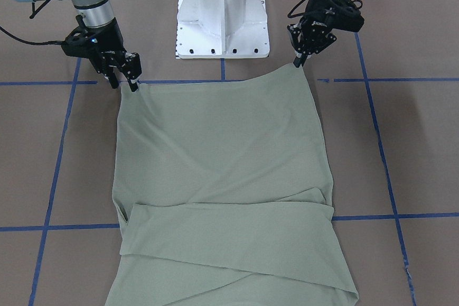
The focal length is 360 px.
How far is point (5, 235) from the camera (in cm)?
80.1
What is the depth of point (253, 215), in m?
0.823
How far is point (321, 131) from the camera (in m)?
0.925
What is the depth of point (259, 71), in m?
1.015
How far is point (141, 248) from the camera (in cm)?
77.1
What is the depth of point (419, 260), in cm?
81.5
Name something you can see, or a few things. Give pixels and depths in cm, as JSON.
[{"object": "olive green long-sleeve shirt", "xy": [227, 250], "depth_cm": 79.9}]
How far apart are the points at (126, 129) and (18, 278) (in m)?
0.403
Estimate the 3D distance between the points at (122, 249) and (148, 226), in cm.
7.3
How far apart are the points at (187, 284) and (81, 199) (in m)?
0.318
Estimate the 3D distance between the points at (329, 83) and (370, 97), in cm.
12.0
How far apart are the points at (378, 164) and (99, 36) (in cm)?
72.0
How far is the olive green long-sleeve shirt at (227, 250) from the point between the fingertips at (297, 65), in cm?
47.3
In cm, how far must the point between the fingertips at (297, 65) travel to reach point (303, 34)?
8.8
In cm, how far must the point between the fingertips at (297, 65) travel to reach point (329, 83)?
15.6
